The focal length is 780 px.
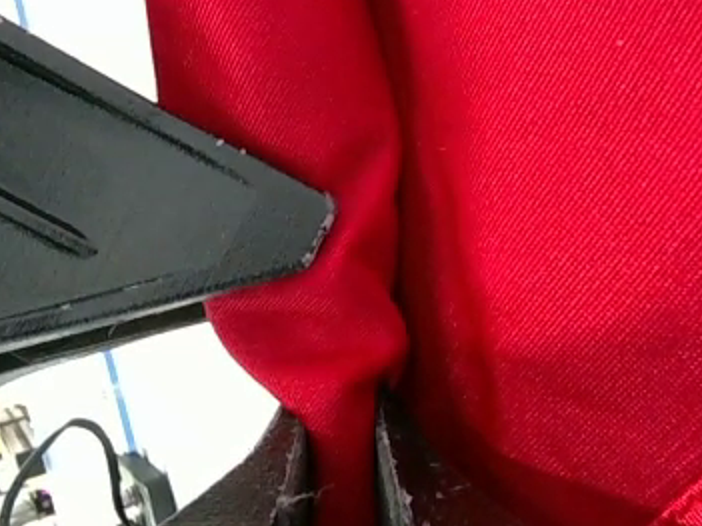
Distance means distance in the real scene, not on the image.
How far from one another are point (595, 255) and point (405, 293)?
0.141 ft

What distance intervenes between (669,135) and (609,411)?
39 mm

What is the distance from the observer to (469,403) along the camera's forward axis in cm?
13.0

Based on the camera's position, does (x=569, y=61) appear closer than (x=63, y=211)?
Yes

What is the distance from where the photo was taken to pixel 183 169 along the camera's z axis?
0.386 feet

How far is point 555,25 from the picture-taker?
97mm

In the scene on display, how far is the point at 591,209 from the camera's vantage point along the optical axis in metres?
0.099

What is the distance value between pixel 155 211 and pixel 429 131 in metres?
0.044

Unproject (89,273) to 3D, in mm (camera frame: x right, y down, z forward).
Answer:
(-39, 2, 117)

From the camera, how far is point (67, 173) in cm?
11.7

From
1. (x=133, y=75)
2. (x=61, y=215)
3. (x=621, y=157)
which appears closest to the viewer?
(x=621, y=157)

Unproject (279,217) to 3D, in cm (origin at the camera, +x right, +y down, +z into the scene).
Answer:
(-1.1, -0.7, 11.8)

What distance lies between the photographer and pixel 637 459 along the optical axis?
103 millimetres

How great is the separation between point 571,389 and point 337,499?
0.143 ft

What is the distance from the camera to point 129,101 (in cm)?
11.6

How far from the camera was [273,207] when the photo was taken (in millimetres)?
118

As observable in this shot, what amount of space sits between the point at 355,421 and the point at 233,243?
0.036 m

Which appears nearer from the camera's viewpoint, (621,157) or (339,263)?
(621,157)

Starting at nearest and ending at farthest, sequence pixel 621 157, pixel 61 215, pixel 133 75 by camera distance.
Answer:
1. pixel 621 157
2. pixel 61 215
3. pixel 133 75

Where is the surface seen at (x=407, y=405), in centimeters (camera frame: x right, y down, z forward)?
(1.0, 2.6, 14.1)

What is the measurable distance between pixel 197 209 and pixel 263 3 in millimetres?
32

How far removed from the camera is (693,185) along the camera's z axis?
87 millimetres

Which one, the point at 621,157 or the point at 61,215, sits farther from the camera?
the point at 61,215
